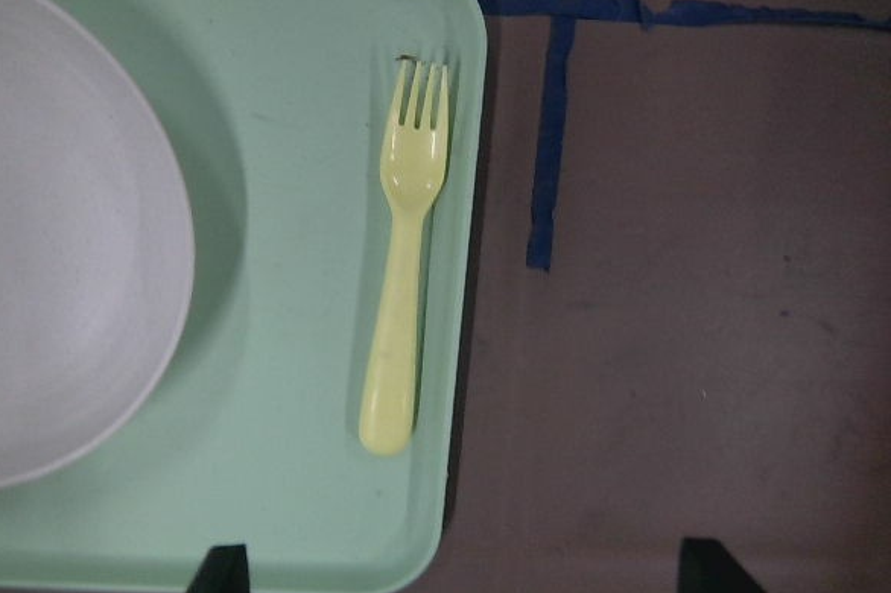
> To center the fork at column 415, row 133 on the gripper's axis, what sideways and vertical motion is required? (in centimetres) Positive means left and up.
1.0, 11.2
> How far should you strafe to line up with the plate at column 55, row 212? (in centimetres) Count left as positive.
14.8
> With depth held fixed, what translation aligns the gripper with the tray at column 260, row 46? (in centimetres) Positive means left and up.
6.8, 14.4
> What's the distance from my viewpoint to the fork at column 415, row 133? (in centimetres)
26.9
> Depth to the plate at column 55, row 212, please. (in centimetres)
27.0
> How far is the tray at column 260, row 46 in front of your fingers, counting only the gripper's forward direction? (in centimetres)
11.9
